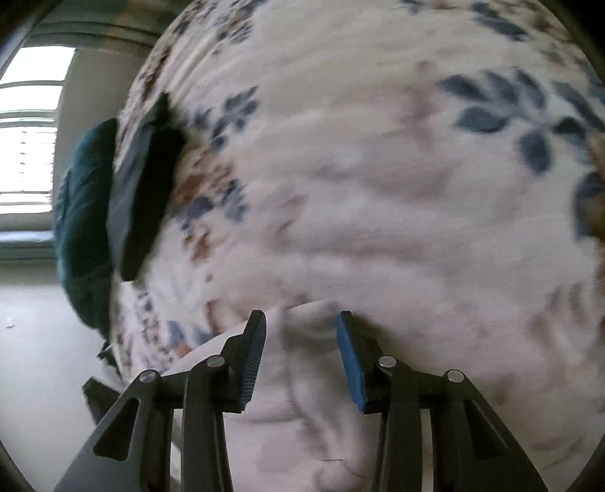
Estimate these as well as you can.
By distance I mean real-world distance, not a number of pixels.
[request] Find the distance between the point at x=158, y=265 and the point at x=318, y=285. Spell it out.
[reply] twenty-seven centimetres
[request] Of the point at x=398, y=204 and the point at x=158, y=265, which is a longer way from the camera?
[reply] the point at x=158, y=265
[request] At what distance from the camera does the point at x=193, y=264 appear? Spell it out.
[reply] twenty-three centimetres
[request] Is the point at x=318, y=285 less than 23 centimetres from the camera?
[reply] yes
